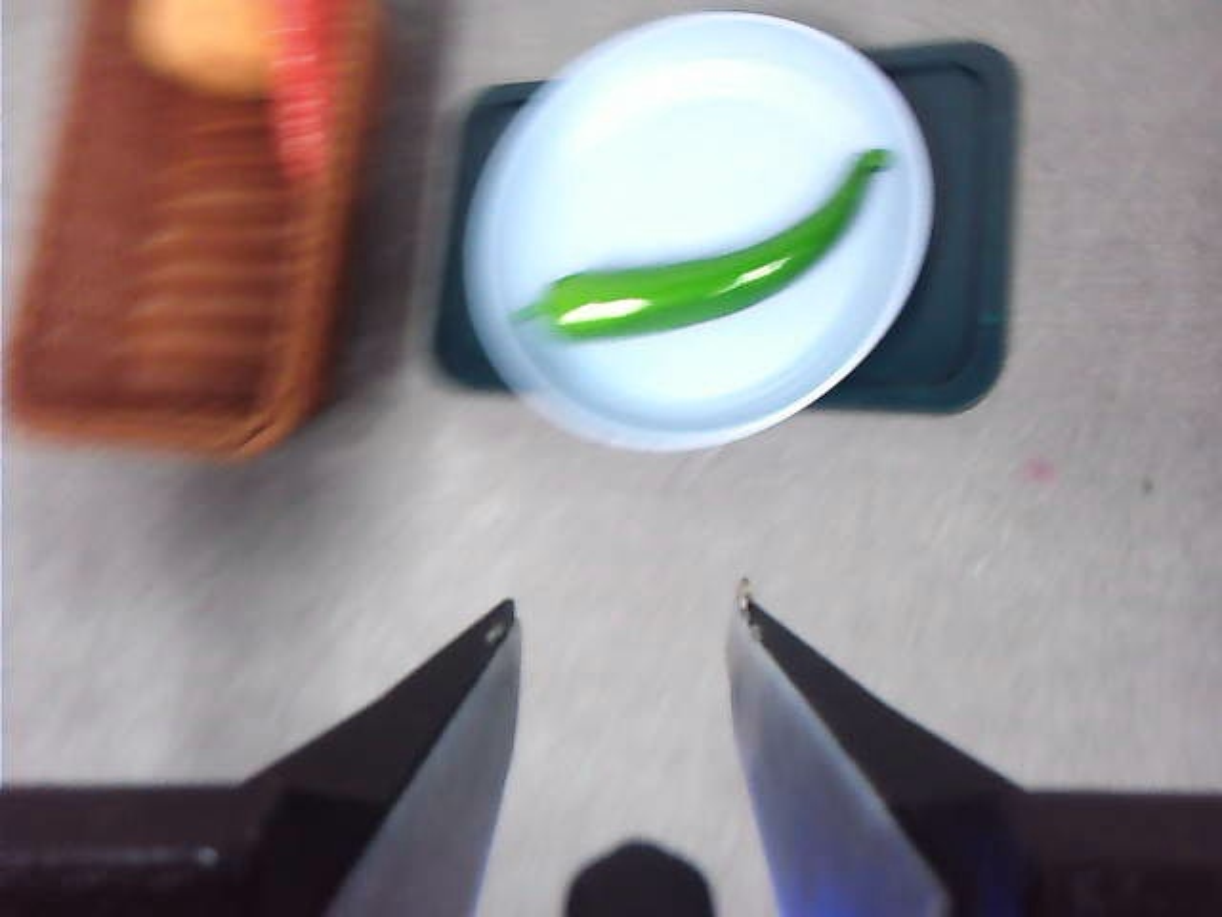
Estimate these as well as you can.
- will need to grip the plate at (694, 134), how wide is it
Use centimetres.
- 20.3 cm
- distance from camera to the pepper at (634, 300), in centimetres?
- 36.9 cm
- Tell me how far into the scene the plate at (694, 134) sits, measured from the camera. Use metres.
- 0.407 m
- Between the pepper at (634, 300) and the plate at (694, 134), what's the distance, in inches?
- 3.8 in
